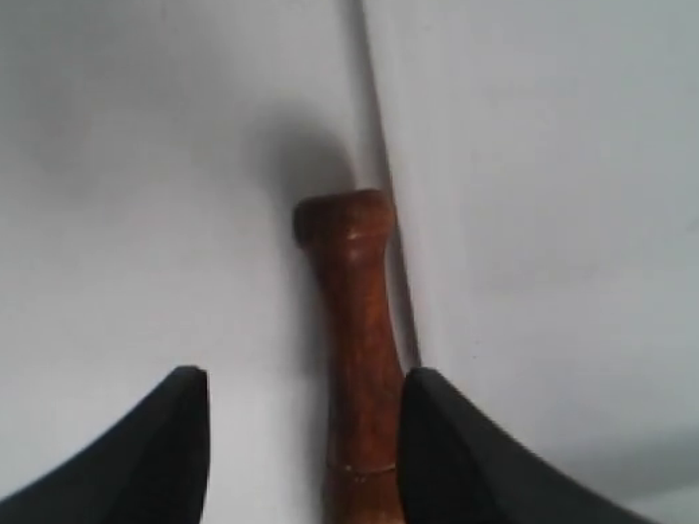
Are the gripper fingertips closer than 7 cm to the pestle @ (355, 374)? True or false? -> true
